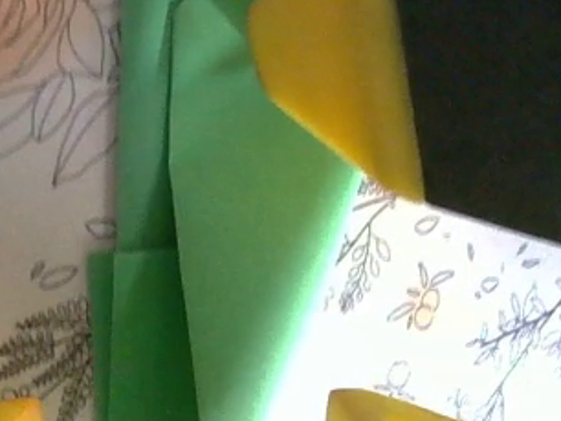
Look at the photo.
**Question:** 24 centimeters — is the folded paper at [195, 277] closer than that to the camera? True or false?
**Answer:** true

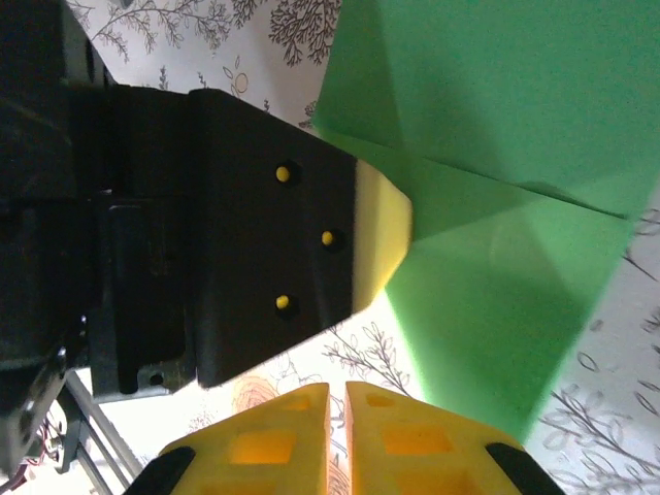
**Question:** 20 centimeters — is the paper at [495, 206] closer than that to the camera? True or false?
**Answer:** true

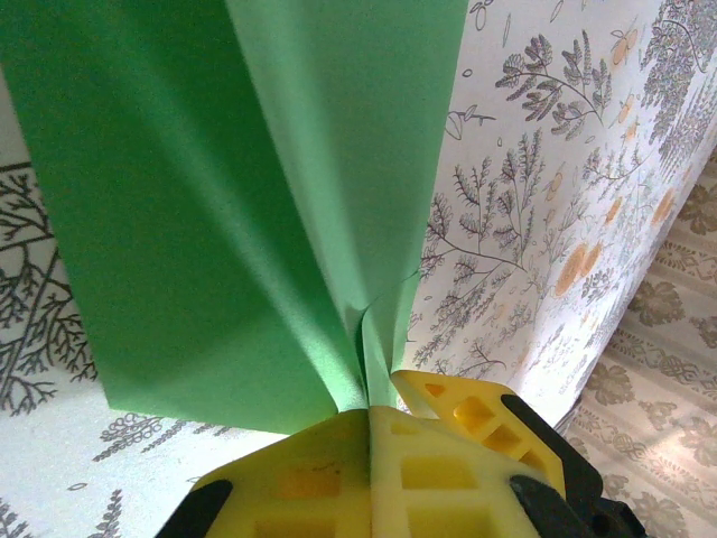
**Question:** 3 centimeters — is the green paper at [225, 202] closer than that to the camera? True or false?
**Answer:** false

